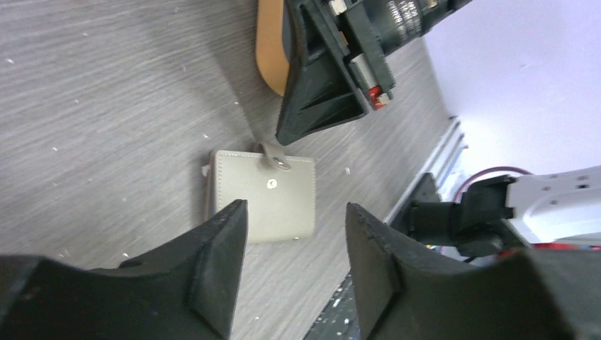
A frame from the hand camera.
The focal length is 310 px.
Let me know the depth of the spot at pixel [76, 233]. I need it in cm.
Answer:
About 18.5 cm.
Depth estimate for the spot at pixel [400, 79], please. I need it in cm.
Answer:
About 49.3 cm.
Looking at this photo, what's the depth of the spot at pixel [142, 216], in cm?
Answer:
About 21.2 cm.
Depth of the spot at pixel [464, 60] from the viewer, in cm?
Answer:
About 57.8 cm.
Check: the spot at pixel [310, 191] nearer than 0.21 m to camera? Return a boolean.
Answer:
False
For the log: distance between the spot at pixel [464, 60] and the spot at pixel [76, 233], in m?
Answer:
About 0.647 m.
